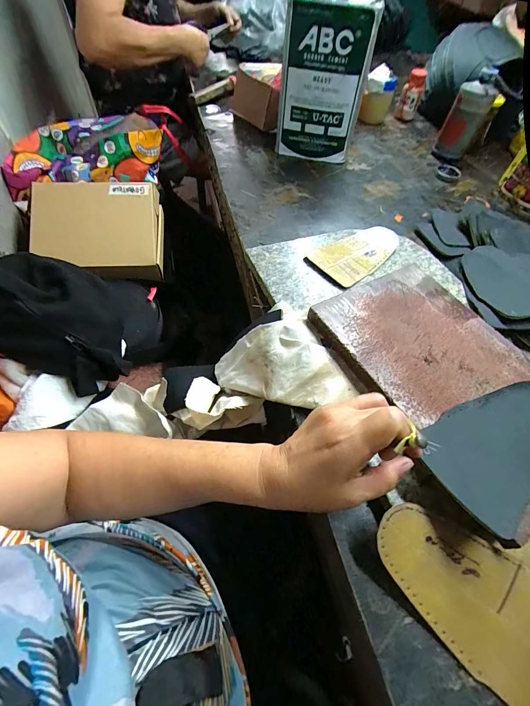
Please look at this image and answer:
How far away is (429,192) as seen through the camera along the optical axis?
626 millimetres

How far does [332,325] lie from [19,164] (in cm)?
87.9

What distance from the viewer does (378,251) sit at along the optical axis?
1.524 feet

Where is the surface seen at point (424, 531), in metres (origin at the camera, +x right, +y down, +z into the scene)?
(0.131, 0.146, 0.253)

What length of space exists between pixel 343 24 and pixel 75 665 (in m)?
0.838

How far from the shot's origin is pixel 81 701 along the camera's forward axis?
180mm

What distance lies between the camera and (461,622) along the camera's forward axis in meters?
0.235

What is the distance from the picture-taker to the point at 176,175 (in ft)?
3.502

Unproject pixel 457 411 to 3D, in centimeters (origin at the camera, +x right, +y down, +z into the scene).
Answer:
(18.4, 5.6, 29.5)

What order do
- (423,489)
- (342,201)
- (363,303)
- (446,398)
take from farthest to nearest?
(342,201) → (363,303) → (446,398) → (423,489)

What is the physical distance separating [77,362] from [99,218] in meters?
0.462

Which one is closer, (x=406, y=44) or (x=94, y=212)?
(x=94, y=212)

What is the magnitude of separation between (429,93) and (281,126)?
1.739 feet

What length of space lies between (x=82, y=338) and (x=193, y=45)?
94.3cm

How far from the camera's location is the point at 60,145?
80.7 cm

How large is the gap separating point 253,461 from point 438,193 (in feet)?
2.169

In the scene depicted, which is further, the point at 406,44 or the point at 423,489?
the point at 406,44

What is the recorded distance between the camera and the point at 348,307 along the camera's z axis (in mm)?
367

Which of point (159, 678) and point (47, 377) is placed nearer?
point (159, 678)

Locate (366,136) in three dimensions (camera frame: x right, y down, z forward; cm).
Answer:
(25.1, -53.4, 76.0)

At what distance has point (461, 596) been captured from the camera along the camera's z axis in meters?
0.240

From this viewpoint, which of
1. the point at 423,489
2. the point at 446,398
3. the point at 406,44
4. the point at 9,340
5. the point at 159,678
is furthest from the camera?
the point at 406,44

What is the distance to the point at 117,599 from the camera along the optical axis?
26.9 cm
